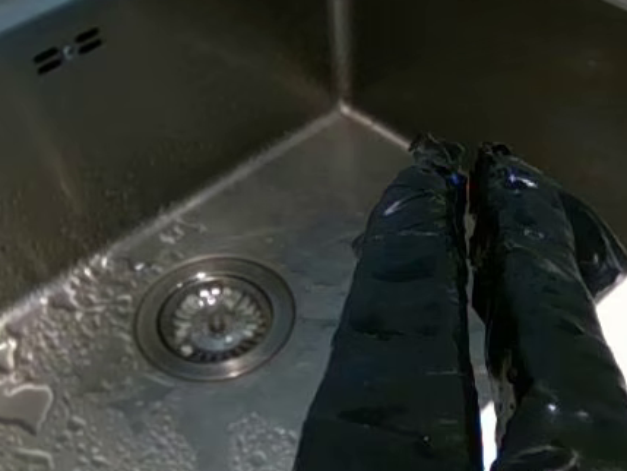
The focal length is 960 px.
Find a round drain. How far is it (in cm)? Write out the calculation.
Position in the image: (218, 303)
Edge pixels: (136, 318), (293, 318)
Size in the image = 293 - 136 = 157 px
Real size ≈ 11.1 cm
Depth = focal length · real size / size in the image = 960 · 11.1 / 157 = 67.9 cm
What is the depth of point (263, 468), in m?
0.596
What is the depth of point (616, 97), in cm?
62.0
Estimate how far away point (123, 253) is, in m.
0.716
